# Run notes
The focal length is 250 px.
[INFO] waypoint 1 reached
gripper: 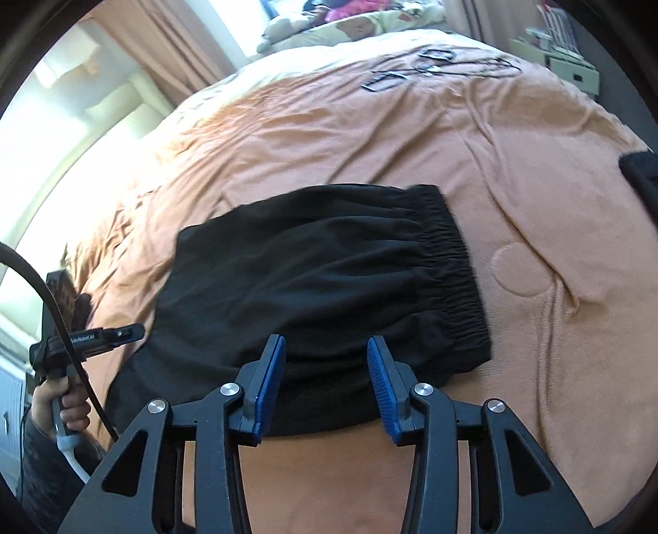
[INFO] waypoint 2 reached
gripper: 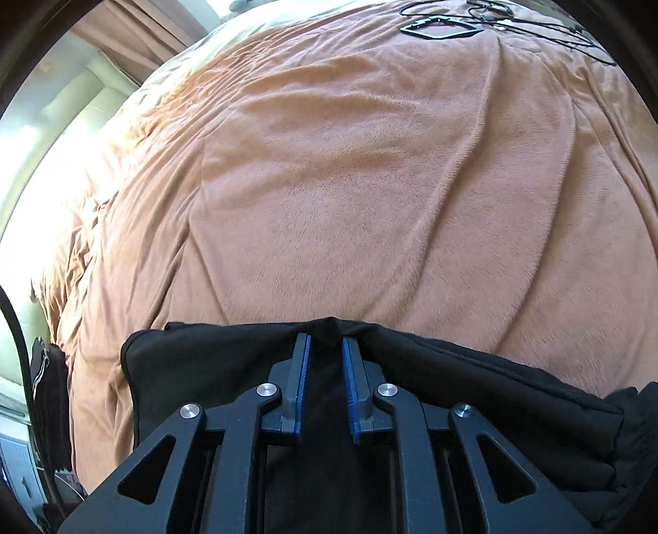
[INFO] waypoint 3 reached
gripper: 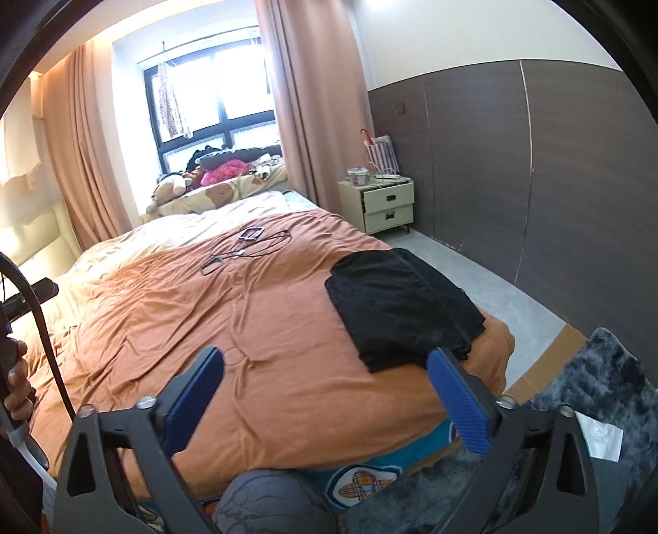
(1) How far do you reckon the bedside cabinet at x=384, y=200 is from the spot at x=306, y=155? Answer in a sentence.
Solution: The bedside cabinet at x=384, y=200 and the spot at x=306, y=155 are 61.9 cm apart.
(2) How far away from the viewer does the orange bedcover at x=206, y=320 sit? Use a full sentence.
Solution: The distance between the camera and the orange bedcover at x=206, y=320 comes out to 59.8 cm.
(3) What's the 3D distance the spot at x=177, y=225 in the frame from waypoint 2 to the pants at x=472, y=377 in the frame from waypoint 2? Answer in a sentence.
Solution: A straight line from the spot at x=177, y=225 in the frame from waypoint 2 to the pants at x=472, y=377 in the frame from waypoint 2 would be 24.4 cm long.
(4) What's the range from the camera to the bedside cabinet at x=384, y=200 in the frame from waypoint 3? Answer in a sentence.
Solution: The camera sees the bedside cabinet at x=384, y=200 in the frame from waypoint 3 at a depth of 154.0 cm.
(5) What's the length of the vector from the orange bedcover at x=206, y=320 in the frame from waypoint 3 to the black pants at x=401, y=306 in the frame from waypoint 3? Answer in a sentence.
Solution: A straight line from the orange bedcover at x=206, y=320 in the frame from waypoint 3 to the black pants at x=401, y=306 in the frame from waypoint 3 would be 46.9 cm long.
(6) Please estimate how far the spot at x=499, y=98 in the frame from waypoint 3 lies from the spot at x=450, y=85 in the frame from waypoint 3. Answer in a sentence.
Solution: The estimated distance from the spot at x=450, y=85 in the frame from waypoint 3 to the spot at x=499, y=98 in the frame from waypoint 3 is 31.8 cm.
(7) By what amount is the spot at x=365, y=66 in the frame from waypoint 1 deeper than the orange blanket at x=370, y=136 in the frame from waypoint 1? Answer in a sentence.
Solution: With the orange blanket at x=370, y=136 in the frame from waypoint 1 set to zero depth, the spot at x=365, y=66 in the frame from waypoint 1 sits at 23.6 cm.
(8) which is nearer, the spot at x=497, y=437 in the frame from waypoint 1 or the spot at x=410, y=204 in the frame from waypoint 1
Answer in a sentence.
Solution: Of the spot at x=497, y=437 in the frame from waypoint 1 and the spot at x=410, y=204 in the frame from waypoint 1, the shallower in depth is the spot at x=497, y=437 in the frame from waypoint 1.
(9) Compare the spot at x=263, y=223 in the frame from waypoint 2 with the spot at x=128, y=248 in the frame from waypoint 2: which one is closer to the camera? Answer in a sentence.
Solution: The nearer to the camera, of the spot at x=263, y=223 in the frame from waypoint 2 and the spot at x=128, y=248 in the frame from waypoint 2, is the spot at x=263, y=223 in the frame from waypoint 2.
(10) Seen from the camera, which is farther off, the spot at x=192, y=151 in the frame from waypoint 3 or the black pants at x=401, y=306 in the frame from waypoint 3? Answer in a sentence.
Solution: When the spot at x=192, y=151 in the frame from waypoint 3 and the black pants at x=401, y=306 in the frame from waypoint 3 are compared by camera distance, the farther is the spot at x=192, y=151 in the frame from waypoint 3.
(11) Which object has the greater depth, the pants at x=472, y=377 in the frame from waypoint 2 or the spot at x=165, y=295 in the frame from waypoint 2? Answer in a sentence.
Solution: Comparing the spot at x=165, y=295 in the frame from waypoint 2 and the pants at x=472, y=377 in the frame from waypoint 2, the more distant object is the spot at x=165, y=295 in the frame from waypoint 2.
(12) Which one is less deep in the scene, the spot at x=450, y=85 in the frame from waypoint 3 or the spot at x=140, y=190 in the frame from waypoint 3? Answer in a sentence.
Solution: The nearer to the camera, of the spot at x=450, y=85 in the frame from waypoint 3 and the spot at x=140, y=190 in the frame from waypoint 3, is the spot at x=450, y=85 in the frame from waypoint 3.
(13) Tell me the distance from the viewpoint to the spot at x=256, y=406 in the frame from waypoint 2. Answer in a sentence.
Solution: The spot at x=256, y=406 in the frame from waypoint 2 is at a depth of 6.8 cm.
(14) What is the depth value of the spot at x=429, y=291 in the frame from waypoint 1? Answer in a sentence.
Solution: Seen from the camera, the spot at x=429, y=291 in the frame from waypoint 1 lies at a depth of 16.0 cm.
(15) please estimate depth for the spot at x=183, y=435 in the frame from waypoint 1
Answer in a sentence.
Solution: The range from the camera to the spot at x=183, y=435 in the frame from waypoint 1 is 6.1 cm.
